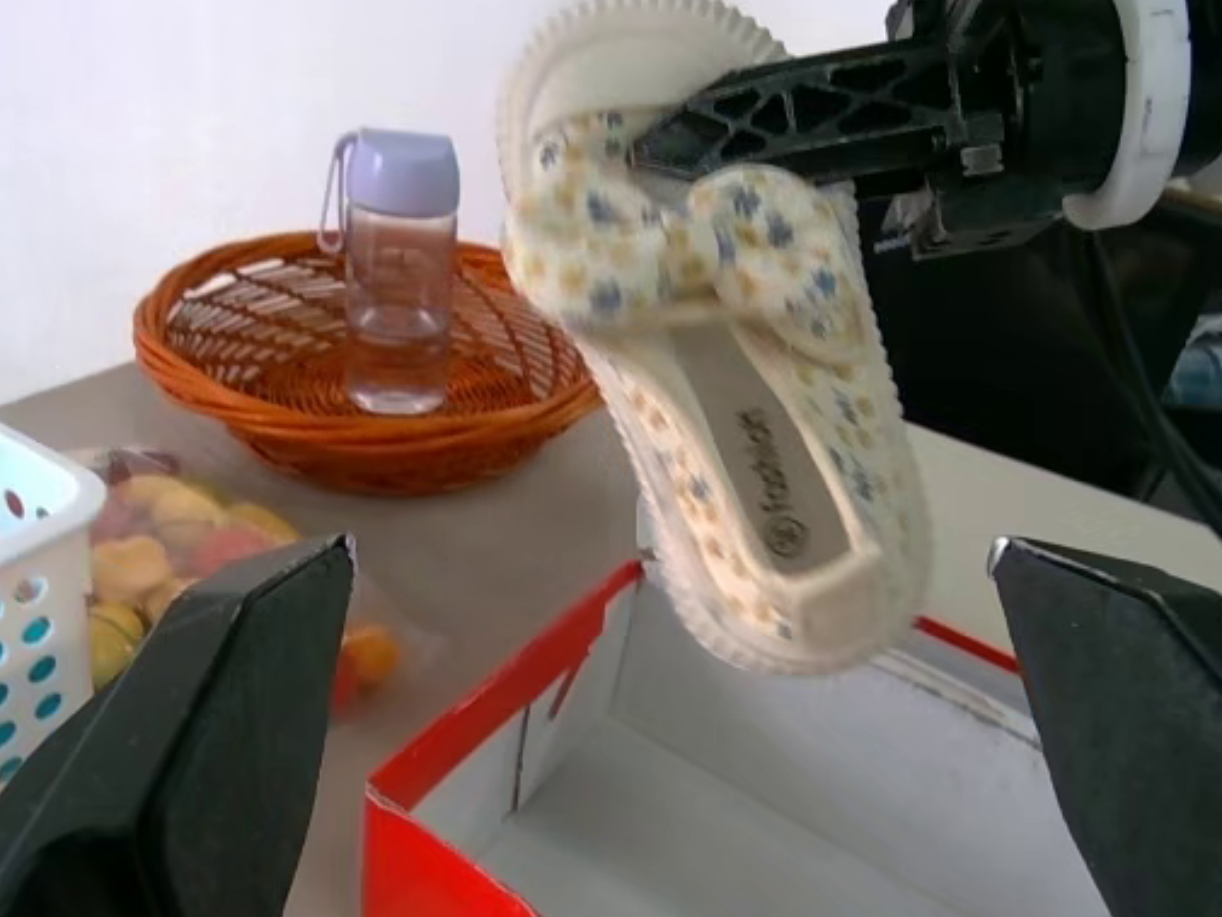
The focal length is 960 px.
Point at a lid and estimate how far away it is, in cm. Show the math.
Pixel: (400, 175)
Opposite edges: (346, 169), (457, 178)
Apparent size = sqrt((457 - 346)^2 + (178 - 169)^2) = 111 px
True size ≈ 5.3 cm
Depth = focal length * true size / apparent size = 960 * 5.3 / 111 = 45.8 cm
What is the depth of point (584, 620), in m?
0.32
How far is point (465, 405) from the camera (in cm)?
54.3
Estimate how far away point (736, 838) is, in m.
0.32
